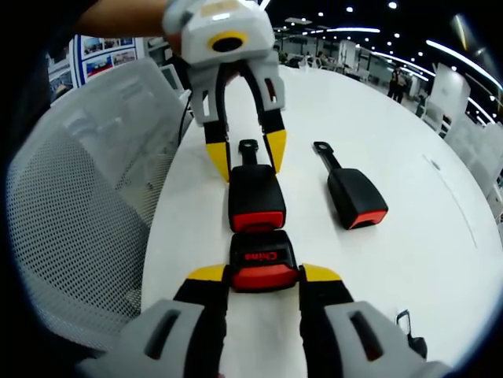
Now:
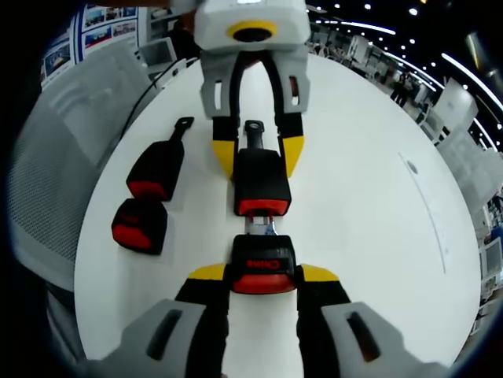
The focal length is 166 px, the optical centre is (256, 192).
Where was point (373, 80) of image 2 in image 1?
[368, 83]
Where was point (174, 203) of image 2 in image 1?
hidden
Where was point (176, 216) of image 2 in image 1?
hidden
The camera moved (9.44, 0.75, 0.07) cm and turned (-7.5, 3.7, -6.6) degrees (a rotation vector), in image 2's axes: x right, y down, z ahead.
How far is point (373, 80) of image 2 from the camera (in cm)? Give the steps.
Match in image 1: (368, 83)
Lens distortion: too large to triangulate
Depth by eye ≈ 335.5 cm
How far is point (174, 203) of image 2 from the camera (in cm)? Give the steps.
Match in image 1: hidden, so can't triangulate
Depth by eye ≈ 15.5 cm
